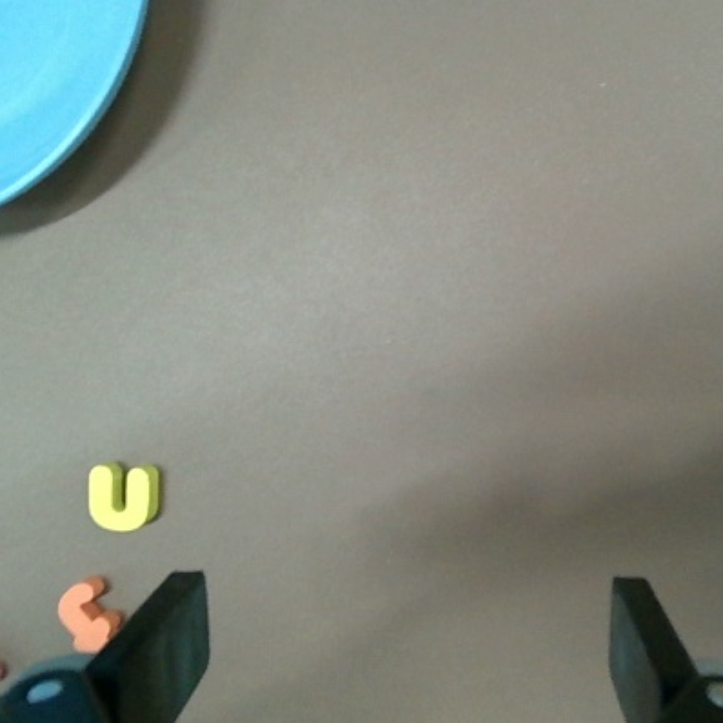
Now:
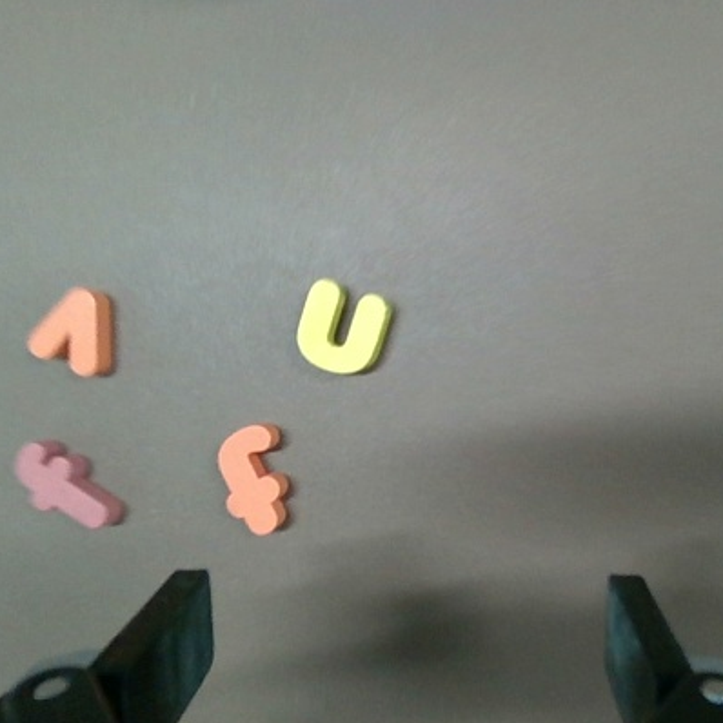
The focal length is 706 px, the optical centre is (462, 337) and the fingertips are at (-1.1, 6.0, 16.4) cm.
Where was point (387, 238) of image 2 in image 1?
[140, 418]
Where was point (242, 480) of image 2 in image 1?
[80, 625]
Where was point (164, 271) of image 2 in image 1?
out of view
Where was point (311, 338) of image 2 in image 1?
[100, 510]
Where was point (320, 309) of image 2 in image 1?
[100, 487]
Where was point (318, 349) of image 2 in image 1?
[108, 516]
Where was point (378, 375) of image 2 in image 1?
[162, 521]
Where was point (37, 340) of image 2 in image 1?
out of view
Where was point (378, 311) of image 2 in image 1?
[143, 479]
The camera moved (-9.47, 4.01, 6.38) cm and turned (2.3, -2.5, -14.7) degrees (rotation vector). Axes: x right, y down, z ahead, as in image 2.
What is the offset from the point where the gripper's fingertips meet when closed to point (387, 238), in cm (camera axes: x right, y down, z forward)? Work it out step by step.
Match in image 1: (140, 418)
Lens distortion: small
Without the rotation = (140, 418) rotated by (-2.3, 2.5, 14.7) degrees = (162, 365)
Parallax in x = 162 - 387 = -225 px
Pixels from centre = 162 - 462 = -300 px
Depth = (focal length · move right - pixels from centre · move ahead) / parallax = (706 · (-9.47) - (-300) · 6.38) / (-225) = (-6685.82 - (-1914)) / (-225) = -4771.82 / (-225) = 21.2 cm
Right of the camera = (x - centre x) · depth / focal length = (387 - 462) · 21.2 / 706 = -2.3 cm
Down from the camera = (y - centre y) · depth / focal length = (238 - 337) · 21.2 / 706 = -3.0 cm
From the fingertips = (right, down, depth) - fingertips = (-2.3, -3.0, 21.2) - (-1.1, 6.0, 16.4) = (-1.2, -9.0, 4.8) cm
Would the fingertips close on that exact spot? no
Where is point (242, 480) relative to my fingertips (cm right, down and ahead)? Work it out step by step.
Match in image 1: (80, 625)
Lens distortion: small
Without the rotation = (80, 625) rotated by (-2.3, 2.5, 14.7) degrees = (51, 549)
Parallax in x = 51 - 242 = -191 px
Pixels from centre = 51 - 462 = -411 px
Depth = (focal length · move right - pixels from centre · move ahead) / parallax = (706 · (-9.47) - (-411) · 6.38) / (-191) = (-6685.82 - (-2622.18)) / (-191) = -4063.64 / (-191) = 21.3 cm
Right of the camera = (x - centre x) · depth / focal length = (242 - 462) · 21.3 / 706 = -6.6 cm
Down from the camera = (y - centre y) · depth / focal length = (480 - 337) · 21.3 / 706 = 4.3 cm
From the fingertips = (right, down, depth) - fingertips = (-6.6, 4.3, 21.3) - (-1.1, 6.0, 16.4) = (-5.5, -1.7, 4.9) cm
Would the fingertips close on that exact spot? no
